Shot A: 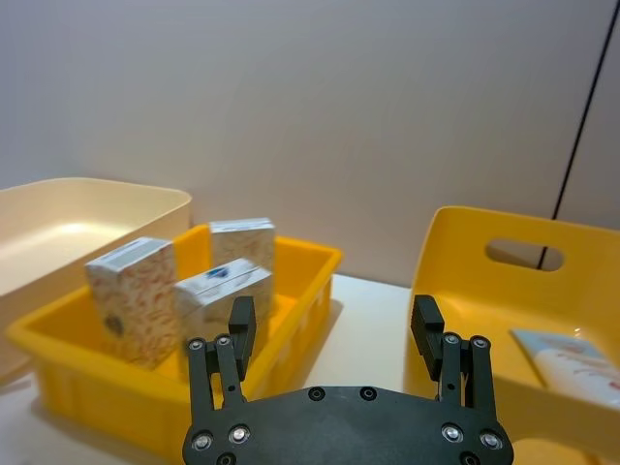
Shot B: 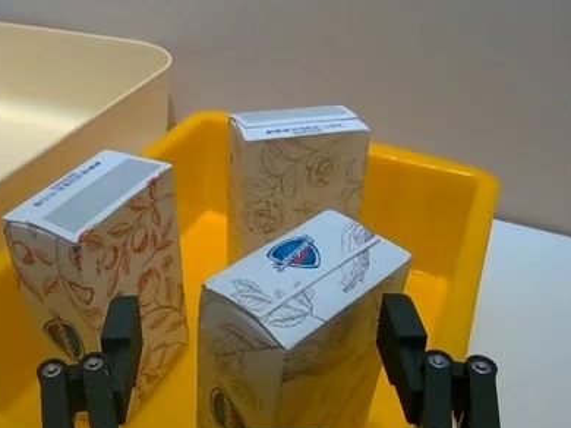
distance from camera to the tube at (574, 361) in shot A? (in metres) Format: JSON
{"estimate_m": 0.339}
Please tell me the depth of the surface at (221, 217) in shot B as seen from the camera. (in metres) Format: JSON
{"estimate_m": 0.376}
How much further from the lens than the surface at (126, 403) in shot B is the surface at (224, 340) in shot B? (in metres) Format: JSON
{"estimate_m": 0.026}
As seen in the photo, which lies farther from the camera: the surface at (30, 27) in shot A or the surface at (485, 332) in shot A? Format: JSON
{"estimate": "surface at (30, 27) in shot A"}
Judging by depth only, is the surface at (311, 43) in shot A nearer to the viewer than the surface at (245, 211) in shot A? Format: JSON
{"estimate": true}
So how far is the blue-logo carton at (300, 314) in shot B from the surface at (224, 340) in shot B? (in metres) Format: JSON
{"estimate_m": 0.026}
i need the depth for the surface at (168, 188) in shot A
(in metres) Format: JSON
{"estimate_m": 0.564}
